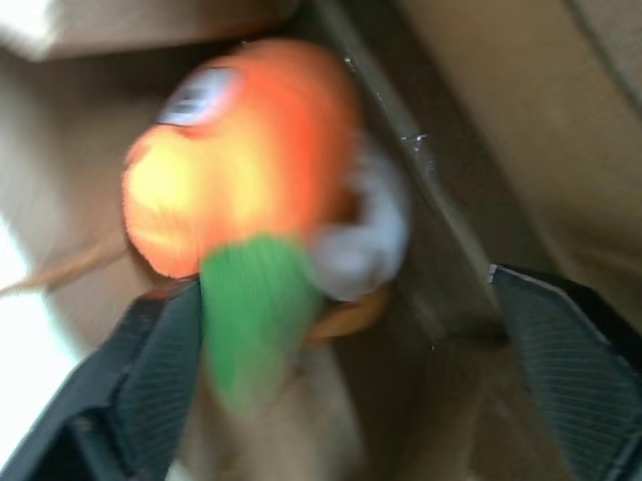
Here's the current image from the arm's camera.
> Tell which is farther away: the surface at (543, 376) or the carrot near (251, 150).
The carrot near (251, 150).
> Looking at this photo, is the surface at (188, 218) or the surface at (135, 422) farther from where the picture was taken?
The surface at (188, 218).
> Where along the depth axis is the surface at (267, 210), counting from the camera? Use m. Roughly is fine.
0.10 m.
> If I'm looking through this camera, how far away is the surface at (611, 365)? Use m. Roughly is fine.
0.07 m.
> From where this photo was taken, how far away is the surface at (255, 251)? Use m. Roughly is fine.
0.10 m.
